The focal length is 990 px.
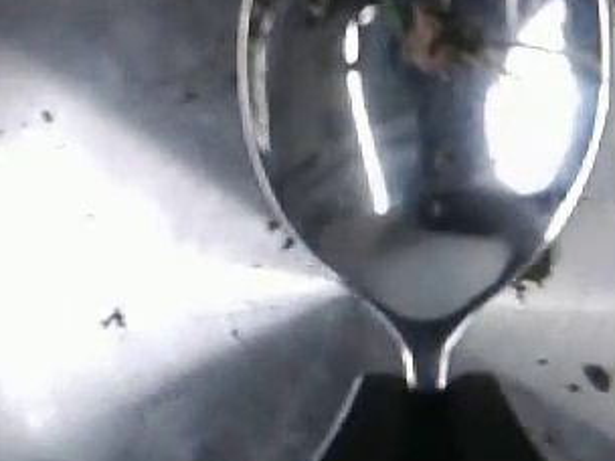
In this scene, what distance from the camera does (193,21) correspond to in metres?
0.172

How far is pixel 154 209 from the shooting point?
18.2cm

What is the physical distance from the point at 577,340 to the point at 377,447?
99 mm

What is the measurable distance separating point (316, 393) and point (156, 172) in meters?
0.051

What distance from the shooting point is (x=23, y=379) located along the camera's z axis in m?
0.189

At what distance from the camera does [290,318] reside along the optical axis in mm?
187

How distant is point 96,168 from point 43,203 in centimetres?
1.1

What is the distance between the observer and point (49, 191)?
0.596ft

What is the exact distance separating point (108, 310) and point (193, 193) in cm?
2.7

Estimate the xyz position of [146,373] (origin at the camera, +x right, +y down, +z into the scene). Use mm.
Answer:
(-29, 26, 190)

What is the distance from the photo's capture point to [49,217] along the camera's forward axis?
0.600 ft

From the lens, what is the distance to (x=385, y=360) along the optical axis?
188mm

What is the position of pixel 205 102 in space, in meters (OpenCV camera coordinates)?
(-0.018, -0.023, 0.177)

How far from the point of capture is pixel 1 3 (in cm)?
17.0

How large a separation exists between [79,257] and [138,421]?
1.29 inches

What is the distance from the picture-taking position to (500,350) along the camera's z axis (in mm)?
187

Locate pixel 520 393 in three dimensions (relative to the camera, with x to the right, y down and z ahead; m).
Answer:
(0.041, 0.031, 0.189)

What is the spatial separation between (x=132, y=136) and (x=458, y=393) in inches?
3.57
